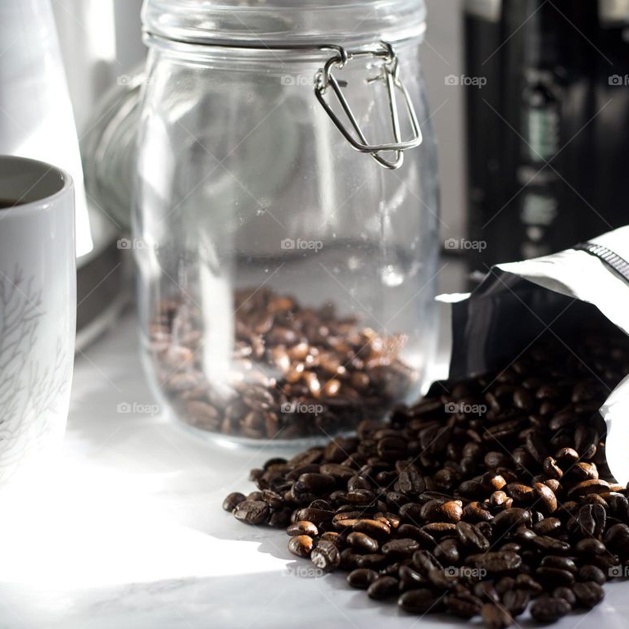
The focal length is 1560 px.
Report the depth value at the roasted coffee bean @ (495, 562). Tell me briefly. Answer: 0.370 m or so.
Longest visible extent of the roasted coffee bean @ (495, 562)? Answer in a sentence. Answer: I'd say 0.013 m.
